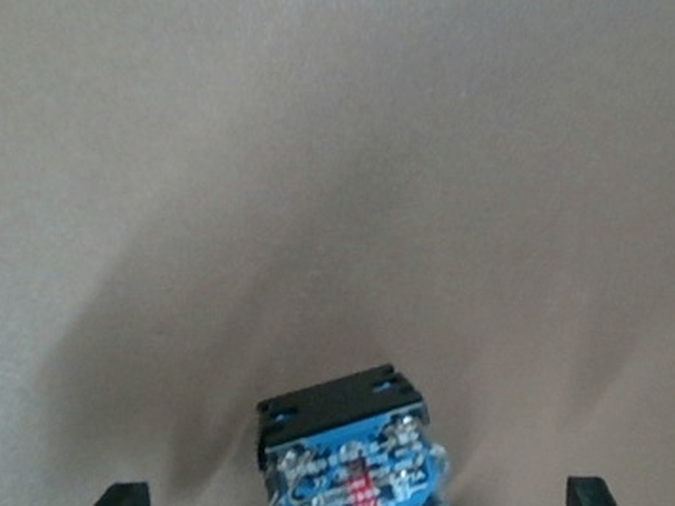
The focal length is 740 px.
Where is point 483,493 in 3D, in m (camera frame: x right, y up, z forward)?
(0.036, -0.060, 0.182)

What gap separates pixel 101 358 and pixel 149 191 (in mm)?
37

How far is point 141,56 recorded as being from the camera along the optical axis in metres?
0.156

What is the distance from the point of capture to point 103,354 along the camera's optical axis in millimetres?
162

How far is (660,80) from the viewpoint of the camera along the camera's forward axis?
177 mm

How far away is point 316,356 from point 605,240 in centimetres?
7.7

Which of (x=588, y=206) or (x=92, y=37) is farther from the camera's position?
(x=588, y=206)

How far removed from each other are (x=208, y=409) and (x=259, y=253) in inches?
1.43

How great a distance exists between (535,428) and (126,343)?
0.326 ft

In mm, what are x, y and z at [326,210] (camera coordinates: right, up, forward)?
(-2, 10, 166)

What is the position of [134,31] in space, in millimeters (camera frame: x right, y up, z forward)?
(-42, 46, 155)

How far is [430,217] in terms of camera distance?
0.561 feet

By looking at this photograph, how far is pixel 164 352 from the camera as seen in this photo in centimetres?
16.4

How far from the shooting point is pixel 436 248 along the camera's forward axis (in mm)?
172

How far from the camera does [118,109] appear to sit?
0.513 feet

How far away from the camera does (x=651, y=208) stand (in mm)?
181

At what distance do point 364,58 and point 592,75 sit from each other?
0.187 feet

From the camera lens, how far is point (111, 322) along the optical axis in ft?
0.529

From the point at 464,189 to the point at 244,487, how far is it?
8.5 centimetres

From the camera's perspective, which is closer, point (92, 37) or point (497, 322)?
point (92, 37)

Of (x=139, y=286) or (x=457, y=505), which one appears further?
(x=457, y=505)
